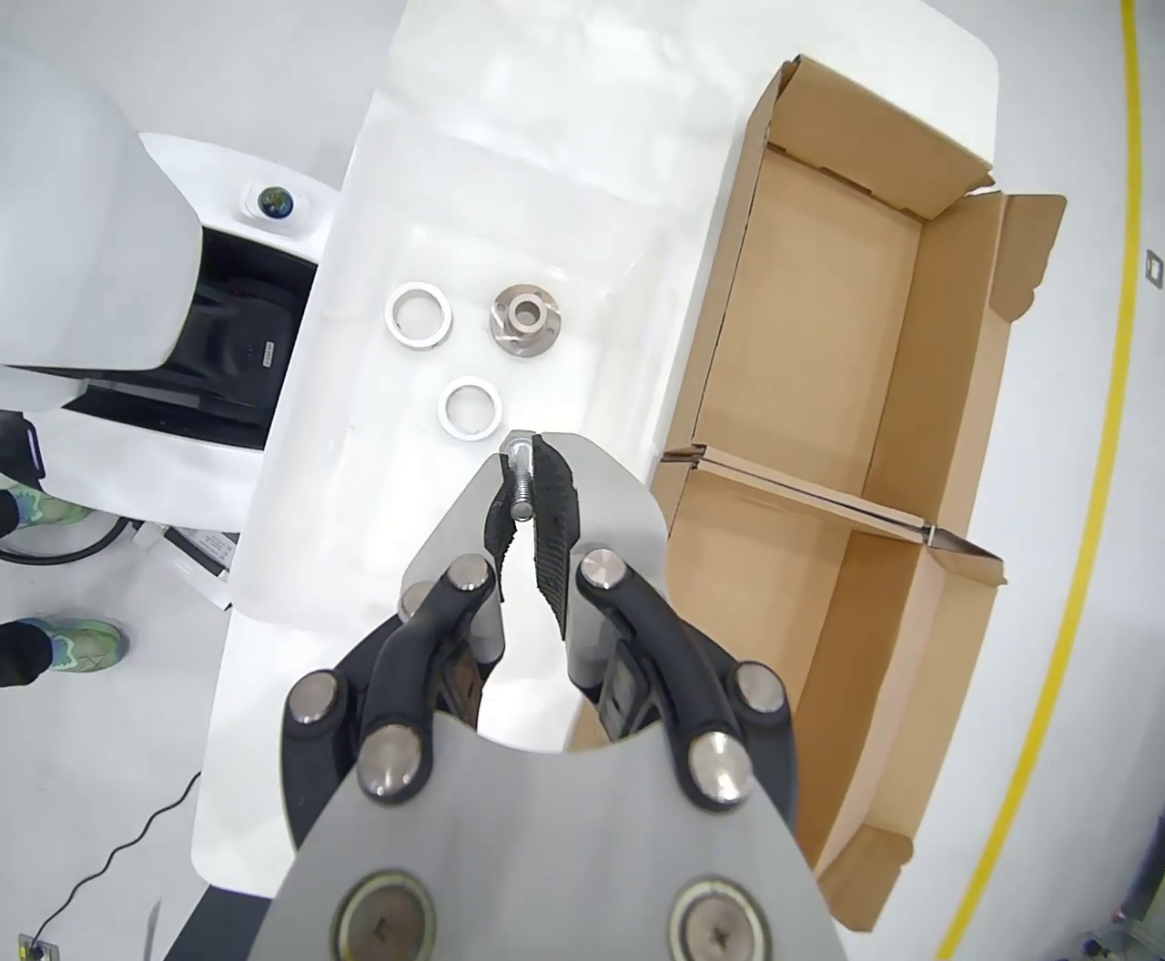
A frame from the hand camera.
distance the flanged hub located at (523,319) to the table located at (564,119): 17.5 centimetres.
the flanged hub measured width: 5.5 centimetres.
